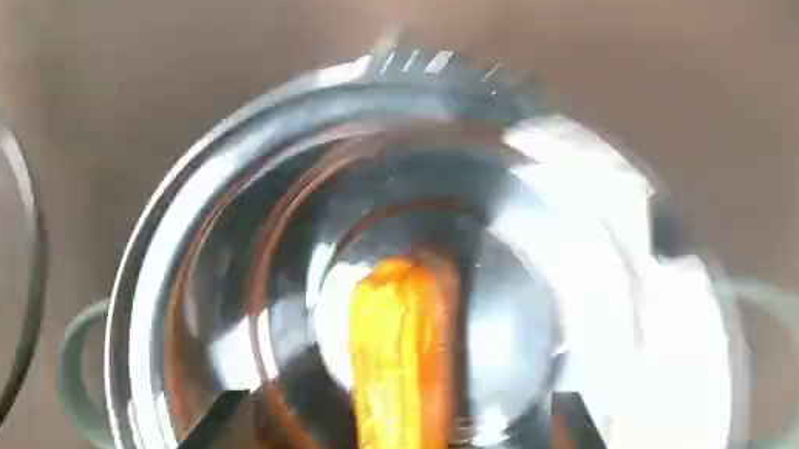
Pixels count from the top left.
In the gripper's forward direction, the gap from the tips to the corn measures 11.1 cm.
The off-center distance of the corn from the gripper centerline is 0.9 cm left.
